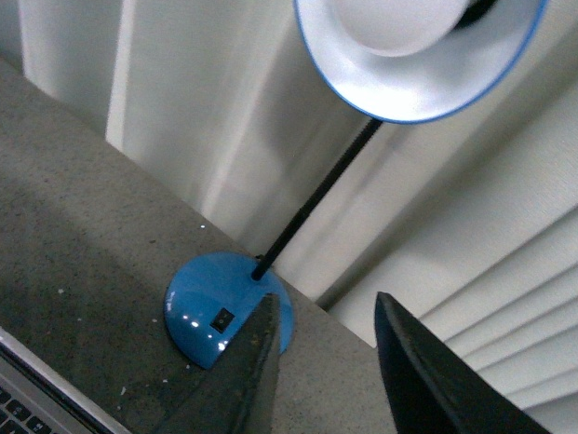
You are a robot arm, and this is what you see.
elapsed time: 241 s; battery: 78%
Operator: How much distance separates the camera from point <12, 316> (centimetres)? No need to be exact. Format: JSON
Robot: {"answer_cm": 30}
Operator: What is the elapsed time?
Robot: 241 s
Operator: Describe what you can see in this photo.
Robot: A desk lamp with a round blue base and a black stem stands on a dark speckled surface, with its white, blue-rimmed shade at the top of the view. Behind it is a pale, ridged backdrop that looks like a curtain or panel. Part of a keyboard shows in the bottom left corner, and two dark gripper fingers reach in from the bottom.
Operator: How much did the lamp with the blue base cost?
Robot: I can't tell its price from the photo.
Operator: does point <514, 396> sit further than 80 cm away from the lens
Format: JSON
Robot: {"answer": false}
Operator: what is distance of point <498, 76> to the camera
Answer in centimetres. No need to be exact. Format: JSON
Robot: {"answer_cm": 15}
